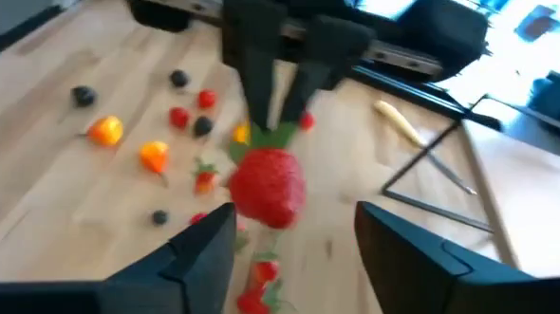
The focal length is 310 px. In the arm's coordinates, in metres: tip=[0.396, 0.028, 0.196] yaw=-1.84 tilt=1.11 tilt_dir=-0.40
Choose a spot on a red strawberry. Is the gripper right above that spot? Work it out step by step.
Red strawberry: pixel (178, 114)
Going straight down, the gripper lands: below the picture
Gap right in the picture ≈ -0.084 m
Gap up in the picture ≈ 0.243 m
Picture right, in the arm's axes = (cos(yaw), sin(yaw)) = (cos(-1.84), sin(-1.84)) = (-0.266, -0.964)
Picture up, in the arm's axes = (-sin(yaw), cos(yaw)) = (0.964, -0.266)
Move = gap right × picture right + gap up × picture up = -0.084 × (-0.266, -0.964) + 0.243 × (0.964, -0.266) = (0.257, 0.016) m
New position = tip + move = (0.396, 0.028) + (0.257, 0.016) = (0.653, 0.044) m
Length of the move = √(0.257² + 0.016²) = 0.257 m
Lined up (within 0.02 m)? 0.257 ≥ 0.02, so no
